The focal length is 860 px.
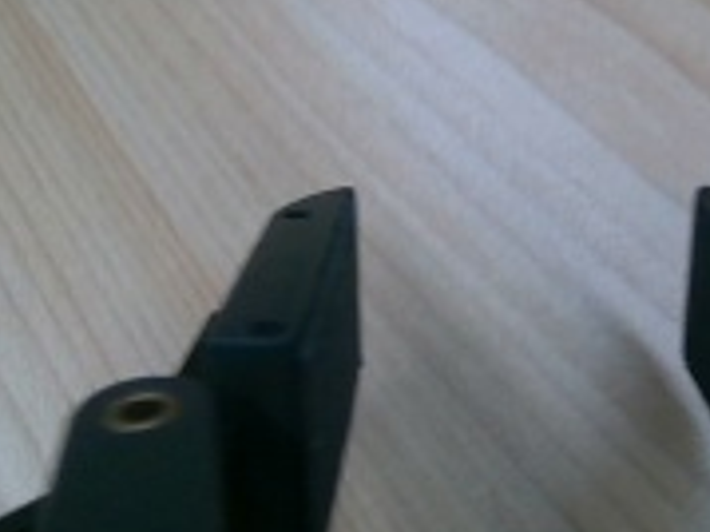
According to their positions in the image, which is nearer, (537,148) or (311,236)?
(311,236)

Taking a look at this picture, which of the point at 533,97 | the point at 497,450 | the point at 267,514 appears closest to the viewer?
the point at 267,514

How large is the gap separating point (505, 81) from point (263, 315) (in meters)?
0.077

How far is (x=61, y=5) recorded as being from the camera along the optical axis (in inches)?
5.81

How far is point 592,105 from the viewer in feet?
0.434

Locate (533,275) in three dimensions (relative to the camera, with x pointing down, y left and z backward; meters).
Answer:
(0.001, -0.026, -0.122)

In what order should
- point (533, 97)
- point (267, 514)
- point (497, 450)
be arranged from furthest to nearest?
point (533, 97) > point (497, 450) > point (267, 514)

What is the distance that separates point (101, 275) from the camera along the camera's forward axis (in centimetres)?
12.8

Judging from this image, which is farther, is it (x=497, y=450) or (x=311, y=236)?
(x=497, y=450)

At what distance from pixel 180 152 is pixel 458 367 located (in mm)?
54

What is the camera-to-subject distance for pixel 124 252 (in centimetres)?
12.9

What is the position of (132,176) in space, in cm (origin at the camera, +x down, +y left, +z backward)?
(-1.4, 3.3, -13.4)

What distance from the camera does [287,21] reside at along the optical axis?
143 millimetres

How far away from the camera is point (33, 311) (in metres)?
0.126

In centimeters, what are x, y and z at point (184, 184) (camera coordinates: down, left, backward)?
(-1.2, 2.5, -13.3)

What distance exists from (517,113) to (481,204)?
17mm

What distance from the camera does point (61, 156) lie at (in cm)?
13.6

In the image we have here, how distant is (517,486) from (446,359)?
0.019 meters

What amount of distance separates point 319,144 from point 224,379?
68mm

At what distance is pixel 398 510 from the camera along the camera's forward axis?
11.2 cm

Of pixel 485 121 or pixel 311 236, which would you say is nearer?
pixel 311 236

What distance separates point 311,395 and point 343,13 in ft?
0.289

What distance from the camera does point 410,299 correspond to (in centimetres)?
12.2
